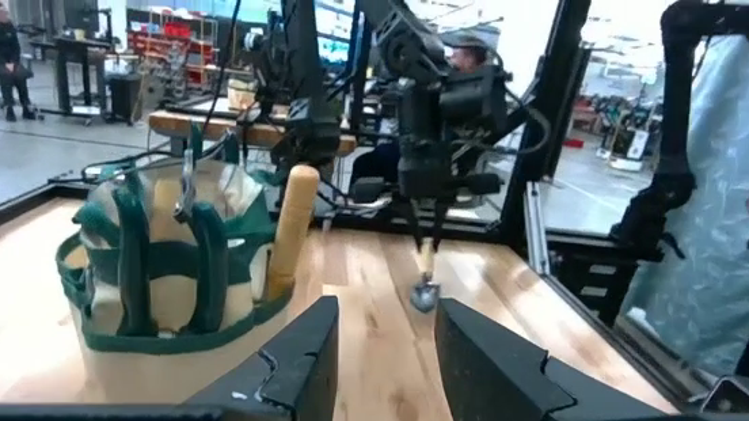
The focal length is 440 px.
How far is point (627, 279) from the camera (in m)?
0.758
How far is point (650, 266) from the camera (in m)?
0.872
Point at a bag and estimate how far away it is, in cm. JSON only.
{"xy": [162, 277], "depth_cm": 21.4}
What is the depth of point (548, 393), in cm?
6.2
